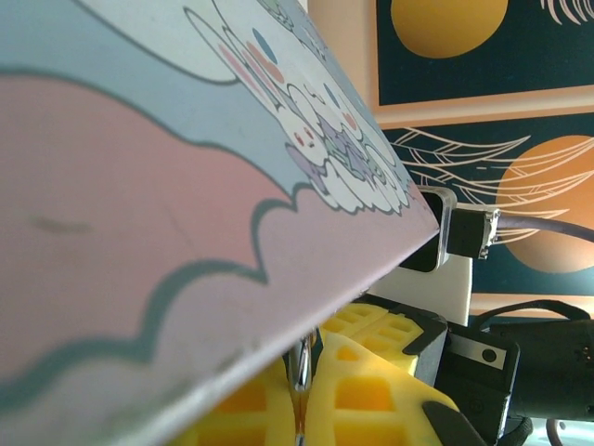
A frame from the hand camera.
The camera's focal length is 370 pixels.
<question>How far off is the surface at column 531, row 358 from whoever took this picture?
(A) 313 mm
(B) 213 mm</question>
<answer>(B)</answer>
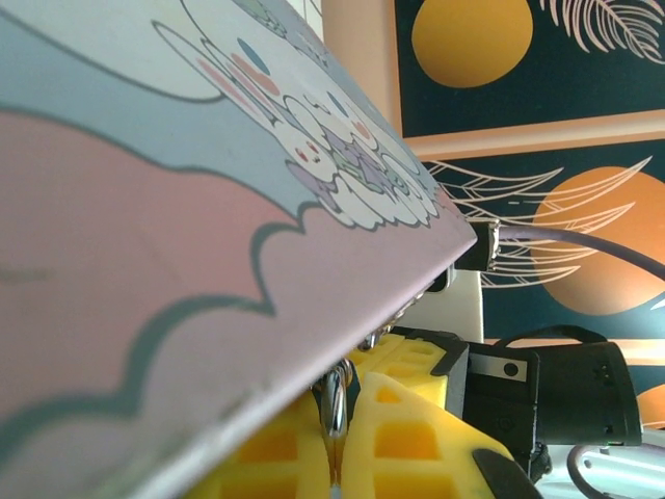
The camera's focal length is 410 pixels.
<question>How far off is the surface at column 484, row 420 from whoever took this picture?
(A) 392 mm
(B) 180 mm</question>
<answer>(B)</answer>
